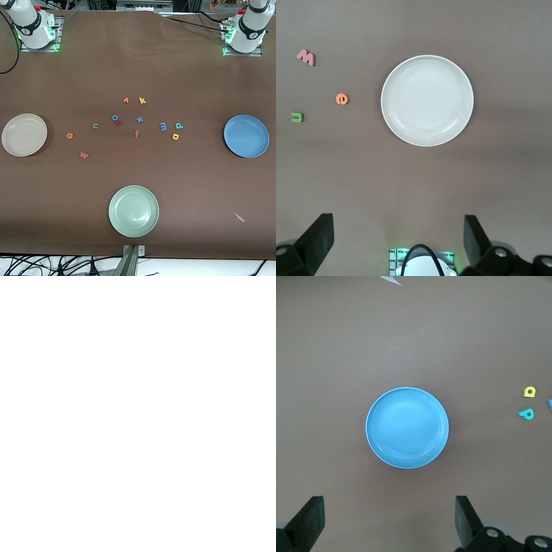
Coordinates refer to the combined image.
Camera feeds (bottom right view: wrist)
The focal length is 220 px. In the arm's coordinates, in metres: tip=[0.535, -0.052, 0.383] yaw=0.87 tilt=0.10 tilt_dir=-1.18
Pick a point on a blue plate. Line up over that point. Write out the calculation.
Blue plate: at (407, 428)
Going straight down, the gripper lands at: (407, 413)
Error right in the picture ≈ -0.001 m
Error up in the picture ≈ -0.038 m
Picture right, in the arm's axes = (cos(yaw), sin(yaw)) = (cos(0.87), sin(0.87)) = (0.645, 0.764)
Picture up, in the arm's axes = (-sin(yaw), cos(yaw)) = (-0.764, 0.645)
Move = error right × picture right + error up × picture up = -0.001 × (0.645, 0.764) + (-0.038) × (-0.764, 0.645) = (0.028, -0.025) m
Goal = tip + move = (0.535, -0.052) + (0.028, -0.025) = (0.563, -0.077) m
Distance to move = √(0.028² + (-0.025)²) = 0.038 m
Lined up already (within 0.02 m)? 0.038 ≥ 0.02, so no
